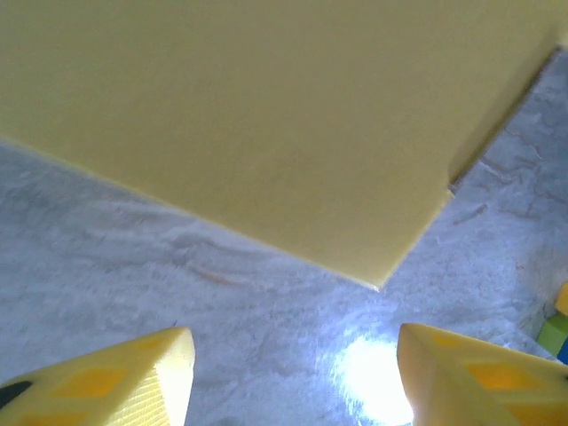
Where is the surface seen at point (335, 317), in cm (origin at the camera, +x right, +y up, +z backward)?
(2.4, -5.3, -17.8)

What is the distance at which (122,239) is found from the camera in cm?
11.1

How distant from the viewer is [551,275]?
270 mm

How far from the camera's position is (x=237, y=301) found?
0.145 m

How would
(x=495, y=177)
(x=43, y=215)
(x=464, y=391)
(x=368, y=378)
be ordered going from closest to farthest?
(x=464, y=391), (x=43, y=215), (x=495, y=177), (x=368, y=378)

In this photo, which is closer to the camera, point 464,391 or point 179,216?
point 464,391

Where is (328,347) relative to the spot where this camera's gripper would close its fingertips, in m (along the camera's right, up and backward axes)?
(0.021, -0.038, -0.096)

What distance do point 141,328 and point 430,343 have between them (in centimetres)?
10.4

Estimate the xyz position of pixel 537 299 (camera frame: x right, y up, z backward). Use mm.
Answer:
(203, -70, -281)

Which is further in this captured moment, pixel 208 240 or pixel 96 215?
pixel 208 240

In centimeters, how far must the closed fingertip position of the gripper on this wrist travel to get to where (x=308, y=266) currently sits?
6.2

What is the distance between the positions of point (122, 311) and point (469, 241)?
0.180 m

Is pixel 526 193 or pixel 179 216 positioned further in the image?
pixel 526 193

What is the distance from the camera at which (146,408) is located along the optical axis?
66 mm

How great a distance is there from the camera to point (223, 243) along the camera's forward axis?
0.128m

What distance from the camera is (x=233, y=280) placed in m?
0.139

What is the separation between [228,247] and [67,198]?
0.054 m

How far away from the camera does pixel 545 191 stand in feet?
0.677

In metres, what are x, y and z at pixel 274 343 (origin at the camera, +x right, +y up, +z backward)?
(-0.007, -0.063, -0.168)

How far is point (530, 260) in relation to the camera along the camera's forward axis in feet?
0.793

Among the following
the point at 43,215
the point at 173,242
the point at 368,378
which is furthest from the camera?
the point at 368,378

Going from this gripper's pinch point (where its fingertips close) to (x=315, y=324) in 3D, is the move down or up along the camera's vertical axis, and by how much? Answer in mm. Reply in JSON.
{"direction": "down", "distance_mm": 21}

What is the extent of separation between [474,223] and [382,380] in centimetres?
12.2

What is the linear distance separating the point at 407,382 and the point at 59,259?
0.106 meters

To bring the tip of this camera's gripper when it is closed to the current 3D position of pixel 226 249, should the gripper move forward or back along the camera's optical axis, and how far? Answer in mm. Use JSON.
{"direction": "forward", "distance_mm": 37}

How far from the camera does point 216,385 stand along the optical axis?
0.543ft

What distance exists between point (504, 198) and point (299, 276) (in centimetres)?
12.7
